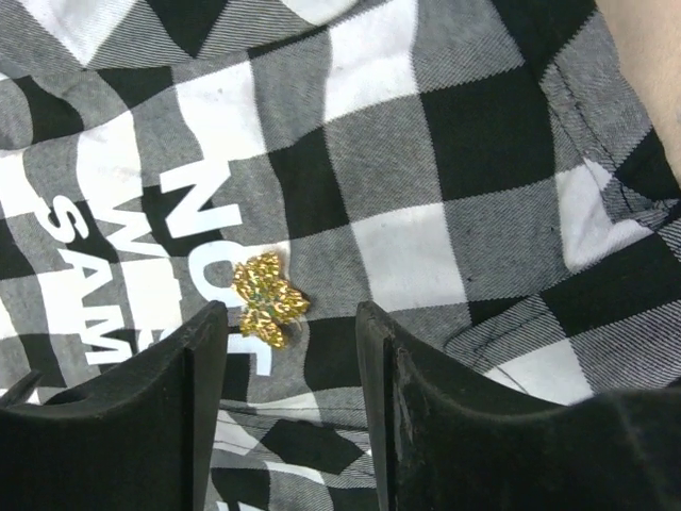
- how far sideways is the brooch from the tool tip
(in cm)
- left: 1.0 cm
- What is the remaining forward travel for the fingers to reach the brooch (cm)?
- 3.7 cm
